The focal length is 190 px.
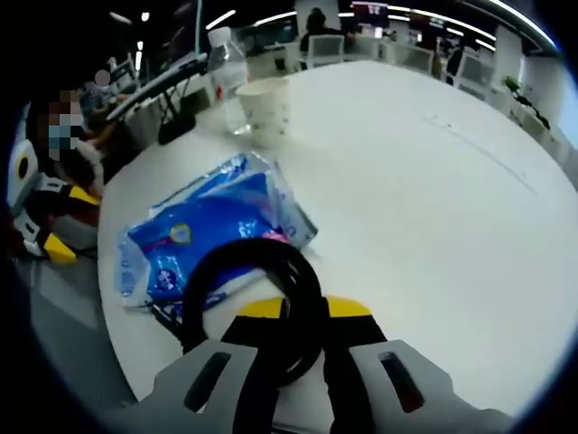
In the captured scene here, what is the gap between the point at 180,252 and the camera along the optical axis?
13.2cm

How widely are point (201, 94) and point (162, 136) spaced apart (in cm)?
153.6

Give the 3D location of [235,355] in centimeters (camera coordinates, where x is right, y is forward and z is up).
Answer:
(-2.3, 5.2, -5.2)

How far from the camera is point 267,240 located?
13.1cm

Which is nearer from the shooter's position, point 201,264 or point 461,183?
point 201,264

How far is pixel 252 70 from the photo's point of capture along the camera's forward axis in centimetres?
314.8

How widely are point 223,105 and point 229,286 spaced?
9.57 inches

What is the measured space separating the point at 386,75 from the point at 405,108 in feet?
1.12

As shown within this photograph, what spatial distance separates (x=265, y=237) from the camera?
5.49 inches

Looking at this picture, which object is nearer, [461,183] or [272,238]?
[272,238]

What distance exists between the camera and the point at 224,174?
16.7 centimetres

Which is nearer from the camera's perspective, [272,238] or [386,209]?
[272,238]

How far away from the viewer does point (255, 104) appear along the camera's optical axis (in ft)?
0.60

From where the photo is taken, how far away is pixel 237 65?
0.19 meters

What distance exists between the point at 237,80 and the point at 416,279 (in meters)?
0.30

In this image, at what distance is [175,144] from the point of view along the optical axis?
12.15 inches

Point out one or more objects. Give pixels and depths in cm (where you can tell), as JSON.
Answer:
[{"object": "blue packets", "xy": [203, 235], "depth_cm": 13.9}, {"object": "black cable coil", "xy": [262, 280]}]

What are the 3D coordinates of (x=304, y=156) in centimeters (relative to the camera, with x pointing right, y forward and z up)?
(0.8, 21.8, 6.5)
